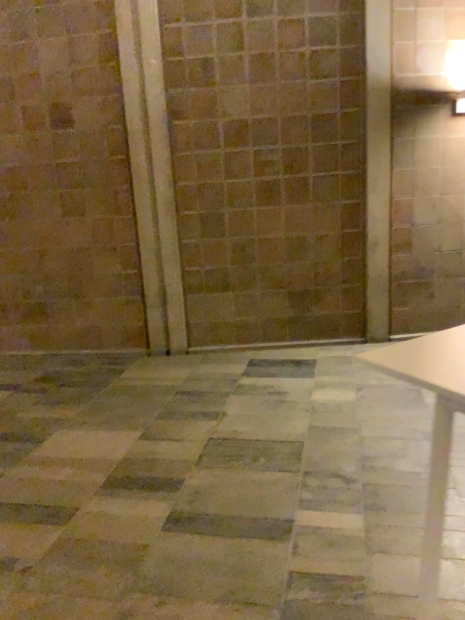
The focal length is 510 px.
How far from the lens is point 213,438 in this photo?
3.21 metres

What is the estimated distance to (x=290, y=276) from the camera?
15.5 ft

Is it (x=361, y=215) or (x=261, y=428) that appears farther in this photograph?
(x=361, y=215)

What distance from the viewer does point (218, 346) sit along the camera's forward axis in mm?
4930

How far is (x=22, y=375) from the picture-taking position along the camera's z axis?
4.50 meters

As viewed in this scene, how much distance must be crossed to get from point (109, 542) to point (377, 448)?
154 centimetres

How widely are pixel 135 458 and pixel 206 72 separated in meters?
3.17

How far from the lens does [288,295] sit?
15.6 ft

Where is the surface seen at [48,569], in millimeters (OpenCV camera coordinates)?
(-761, 1105, 2137)

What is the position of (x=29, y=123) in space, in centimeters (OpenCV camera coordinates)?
(-180, -160, 457)

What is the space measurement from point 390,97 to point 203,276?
2.24 metres

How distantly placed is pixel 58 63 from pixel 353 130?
8.58ft

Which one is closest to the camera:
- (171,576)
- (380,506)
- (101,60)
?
(171,576)

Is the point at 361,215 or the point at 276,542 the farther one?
the point at 361,215

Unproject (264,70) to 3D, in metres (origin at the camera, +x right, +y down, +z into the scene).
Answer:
(0.27, -1.97, 4.34)

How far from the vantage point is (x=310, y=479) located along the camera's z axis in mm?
2674

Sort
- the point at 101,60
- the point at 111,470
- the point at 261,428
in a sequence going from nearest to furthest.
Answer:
the point at 111,470 < the point at 261,428 < the point at 101,60

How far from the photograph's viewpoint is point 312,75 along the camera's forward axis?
14.3 ft

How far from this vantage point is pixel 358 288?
4742 millimetres

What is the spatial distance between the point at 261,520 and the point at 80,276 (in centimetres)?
317

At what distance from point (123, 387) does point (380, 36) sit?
3592mm

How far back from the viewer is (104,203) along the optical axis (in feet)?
15.2
